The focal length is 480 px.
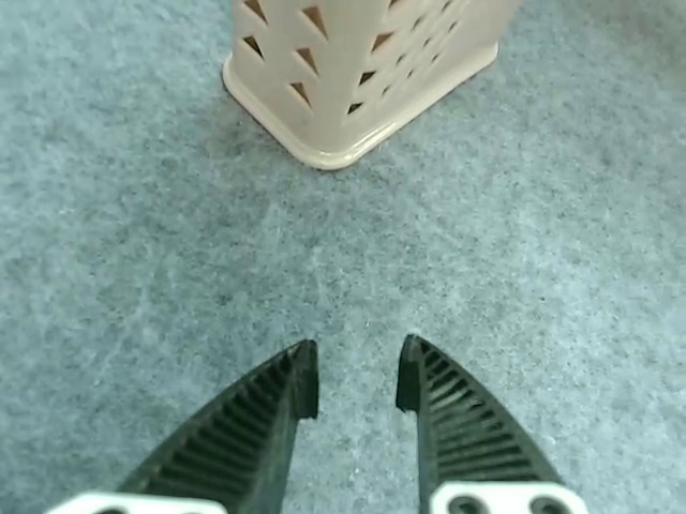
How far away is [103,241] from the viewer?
0.166 metres

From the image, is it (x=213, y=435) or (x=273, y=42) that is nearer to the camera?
(x=213, y=435)

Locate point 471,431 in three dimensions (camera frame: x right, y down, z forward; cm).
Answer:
(2.2, 3.3, 9.3)

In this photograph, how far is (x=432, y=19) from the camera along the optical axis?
17.4 cm

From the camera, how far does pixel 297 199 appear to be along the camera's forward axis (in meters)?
0.192

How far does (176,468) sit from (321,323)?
0.303ft

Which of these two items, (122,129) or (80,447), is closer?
(80,447)

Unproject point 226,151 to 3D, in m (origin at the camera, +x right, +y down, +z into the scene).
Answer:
(-0.051, -0.042, 0.193)

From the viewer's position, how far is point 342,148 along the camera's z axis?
0.660 ft

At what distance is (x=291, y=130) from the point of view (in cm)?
19.8

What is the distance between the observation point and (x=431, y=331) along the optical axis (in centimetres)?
18.2

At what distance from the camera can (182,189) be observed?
7.16 inches

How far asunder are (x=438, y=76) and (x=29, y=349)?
0.636 feet

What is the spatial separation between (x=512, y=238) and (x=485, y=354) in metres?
0.056

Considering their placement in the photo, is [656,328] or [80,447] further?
[656,328]

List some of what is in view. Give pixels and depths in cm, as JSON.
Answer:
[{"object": "basket", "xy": [354, 64], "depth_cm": 15.9}]

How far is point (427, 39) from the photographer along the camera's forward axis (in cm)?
18.3

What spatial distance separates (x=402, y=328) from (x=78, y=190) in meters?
0.126
